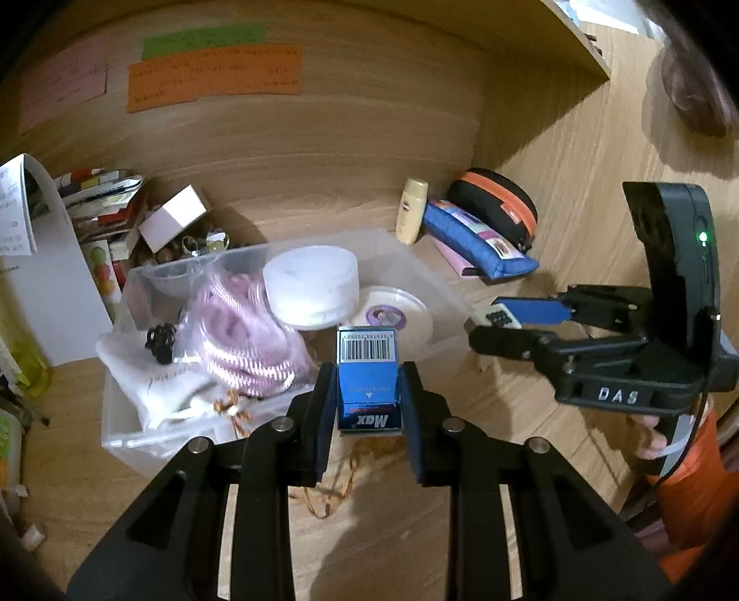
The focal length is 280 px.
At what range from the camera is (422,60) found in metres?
0.288

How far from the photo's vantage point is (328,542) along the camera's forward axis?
4.94 inches

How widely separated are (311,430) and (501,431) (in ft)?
0.634

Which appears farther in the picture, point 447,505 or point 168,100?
point 168,100

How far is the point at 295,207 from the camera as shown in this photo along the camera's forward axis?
35.4cm

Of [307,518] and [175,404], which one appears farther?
[307,518]

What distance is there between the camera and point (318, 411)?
86 millimetres

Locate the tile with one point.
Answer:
[492,317]

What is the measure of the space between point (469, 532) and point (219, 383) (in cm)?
13.5

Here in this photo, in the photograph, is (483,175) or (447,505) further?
(483,175)

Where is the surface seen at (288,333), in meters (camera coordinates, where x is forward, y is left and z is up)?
(0.172, 0.051, -0.021)

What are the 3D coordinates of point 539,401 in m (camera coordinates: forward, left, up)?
(0.229, -0.166, -0.099)

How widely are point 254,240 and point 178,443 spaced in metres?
0.291

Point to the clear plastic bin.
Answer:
(444,296)

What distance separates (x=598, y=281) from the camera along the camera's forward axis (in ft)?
0.976

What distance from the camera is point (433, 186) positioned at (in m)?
0.441

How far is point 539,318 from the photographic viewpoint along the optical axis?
0.196m

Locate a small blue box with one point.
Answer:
(368, 370)

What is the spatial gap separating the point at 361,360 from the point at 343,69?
1.116ft

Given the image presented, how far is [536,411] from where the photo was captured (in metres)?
0.219
